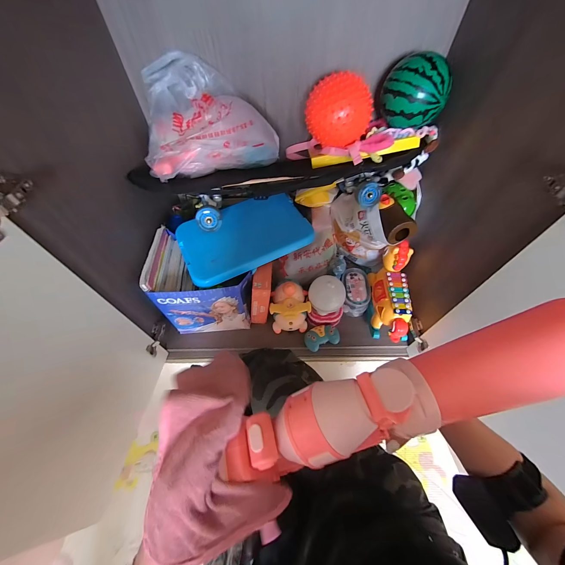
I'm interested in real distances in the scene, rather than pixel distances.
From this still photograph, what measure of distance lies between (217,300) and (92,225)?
0.324 meters

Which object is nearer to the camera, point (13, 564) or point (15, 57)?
point (15, 57)

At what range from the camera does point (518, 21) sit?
17.73 inches

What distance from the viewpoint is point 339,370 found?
82.9 cm

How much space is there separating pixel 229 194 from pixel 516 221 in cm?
77.0

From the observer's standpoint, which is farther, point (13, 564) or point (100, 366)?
point (13, 564)

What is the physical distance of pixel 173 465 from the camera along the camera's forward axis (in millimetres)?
218

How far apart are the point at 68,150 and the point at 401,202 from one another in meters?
0.795

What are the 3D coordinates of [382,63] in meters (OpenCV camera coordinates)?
(0.254, -0.556, 0.628)

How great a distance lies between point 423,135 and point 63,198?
2.653 ft

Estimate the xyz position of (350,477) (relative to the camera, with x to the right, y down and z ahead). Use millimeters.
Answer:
(111, 318, 404)

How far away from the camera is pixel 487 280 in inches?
19.50

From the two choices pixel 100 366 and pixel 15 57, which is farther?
pixel 100 366

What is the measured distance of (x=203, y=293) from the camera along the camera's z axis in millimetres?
658

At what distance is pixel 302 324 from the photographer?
2.659 feet

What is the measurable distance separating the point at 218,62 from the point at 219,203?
34.1cm

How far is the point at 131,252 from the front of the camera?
661 mm

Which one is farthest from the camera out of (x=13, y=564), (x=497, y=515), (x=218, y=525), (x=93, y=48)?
(x=13, y=564)

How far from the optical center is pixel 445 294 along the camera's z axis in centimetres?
67.1

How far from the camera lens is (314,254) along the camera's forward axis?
81.8 cm

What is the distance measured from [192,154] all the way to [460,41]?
686 millimetres

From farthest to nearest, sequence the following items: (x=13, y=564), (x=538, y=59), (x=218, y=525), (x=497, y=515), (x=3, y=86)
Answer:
(x=13, y=564) → (x=538, y=59) → (x=3, y=86) → (x=497, y=515) → (x=218, y=525)

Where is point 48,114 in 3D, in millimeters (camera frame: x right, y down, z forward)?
(-420, -302, 446)
